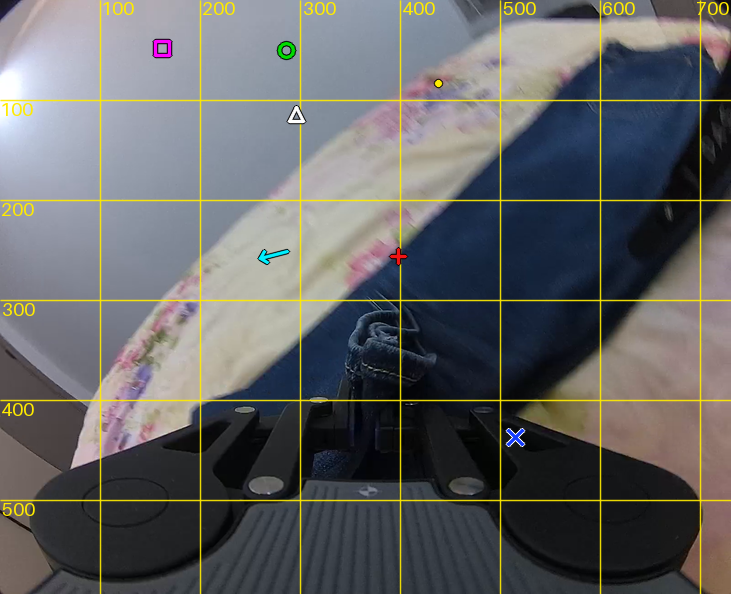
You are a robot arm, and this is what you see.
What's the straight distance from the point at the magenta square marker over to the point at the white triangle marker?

885 millimeters

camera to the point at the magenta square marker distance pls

1146 millimeters

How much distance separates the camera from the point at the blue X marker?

83 millimeters

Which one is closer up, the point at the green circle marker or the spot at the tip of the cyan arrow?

the spot at the tip of the cyan arrow

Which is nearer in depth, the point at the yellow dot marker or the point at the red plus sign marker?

the point at the red plus sign marker

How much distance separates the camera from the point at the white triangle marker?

1560 millimeters

